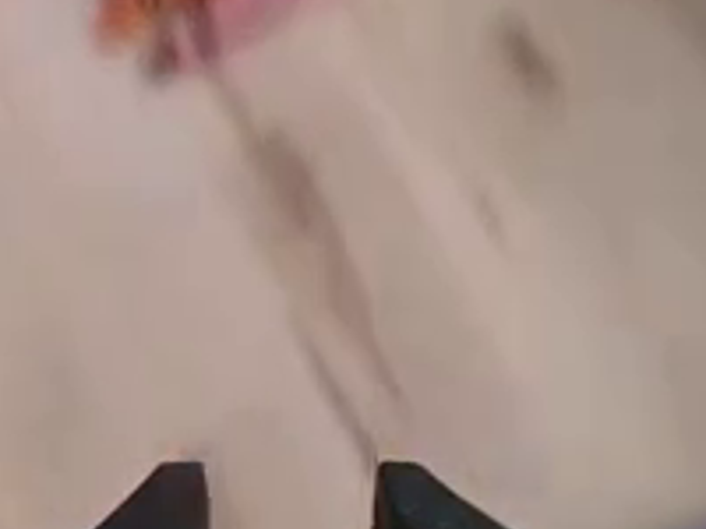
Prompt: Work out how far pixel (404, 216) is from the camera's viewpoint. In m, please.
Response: 0.291

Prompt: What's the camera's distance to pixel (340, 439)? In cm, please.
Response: 27.8

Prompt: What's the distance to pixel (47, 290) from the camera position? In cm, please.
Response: 30.8

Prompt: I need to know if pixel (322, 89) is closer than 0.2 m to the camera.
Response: no

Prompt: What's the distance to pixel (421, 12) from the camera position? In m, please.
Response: 0.307

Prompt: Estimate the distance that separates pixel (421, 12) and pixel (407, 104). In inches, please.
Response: 1.0

